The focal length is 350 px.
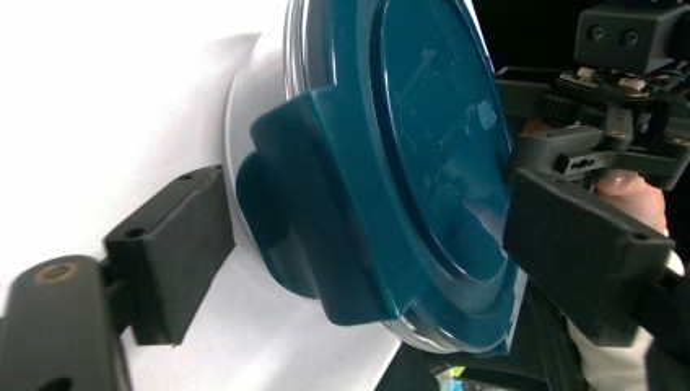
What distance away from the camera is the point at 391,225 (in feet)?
0.23

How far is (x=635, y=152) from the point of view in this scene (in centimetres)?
15.5

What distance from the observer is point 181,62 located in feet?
0.40

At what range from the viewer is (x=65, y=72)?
9.4 centimetres

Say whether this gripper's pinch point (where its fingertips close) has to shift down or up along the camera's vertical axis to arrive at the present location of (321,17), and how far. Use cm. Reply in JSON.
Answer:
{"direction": "up", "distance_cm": 3.1}

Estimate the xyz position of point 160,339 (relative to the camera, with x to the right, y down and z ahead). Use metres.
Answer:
(-0.033, 0.026, 0.062)

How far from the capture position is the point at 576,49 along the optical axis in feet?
0.68

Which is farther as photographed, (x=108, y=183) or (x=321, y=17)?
(x=108, y=183)

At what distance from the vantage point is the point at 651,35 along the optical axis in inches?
6.75

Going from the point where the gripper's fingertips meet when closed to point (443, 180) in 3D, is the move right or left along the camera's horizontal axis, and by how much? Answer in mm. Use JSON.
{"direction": "right", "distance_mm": 23}

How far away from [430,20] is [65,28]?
106mm

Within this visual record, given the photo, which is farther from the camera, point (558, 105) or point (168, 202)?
point (558, 105)

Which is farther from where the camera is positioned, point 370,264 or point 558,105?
point 558,105

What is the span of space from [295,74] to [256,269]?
8.2cm

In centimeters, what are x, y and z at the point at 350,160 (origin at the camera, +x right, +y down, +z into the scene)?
(0.1, -0.7, 6.6)

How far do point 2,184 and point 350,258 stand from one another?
8.2 centimetres

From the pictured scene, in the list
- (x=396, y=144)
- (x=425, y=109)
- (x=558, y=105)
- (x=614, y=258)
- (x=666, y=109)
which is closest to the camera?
(x=614, y=258)

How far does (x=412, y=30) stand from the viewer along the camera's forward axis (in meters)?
0.10

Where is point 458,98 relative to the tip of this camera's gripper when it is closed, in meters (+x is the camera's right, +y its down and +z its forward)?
(0.034, -0.028, 0.013)

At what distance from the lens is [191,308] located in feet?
0.23

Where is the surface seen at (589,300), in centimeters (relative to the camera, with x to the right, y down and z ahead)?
(4.4, 1.9, 6.3)

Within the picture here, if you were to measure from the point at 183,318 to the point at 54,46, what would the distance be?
8.3cm

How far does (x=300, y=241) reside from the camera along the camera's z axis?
2.95 inches

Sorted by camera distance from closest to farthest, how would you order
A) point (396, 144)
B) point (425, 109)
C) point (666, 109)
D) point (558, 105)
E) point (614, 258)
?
point (614, 258) → point (396, 144) → point (425, 109) → point (666, 109) → point (558, 105)

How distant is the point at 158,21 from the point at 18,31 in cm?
3.9

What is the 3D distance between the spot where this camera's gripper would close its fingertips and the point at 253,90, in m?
0.06

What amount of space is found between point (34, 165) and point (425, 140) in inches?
3.95
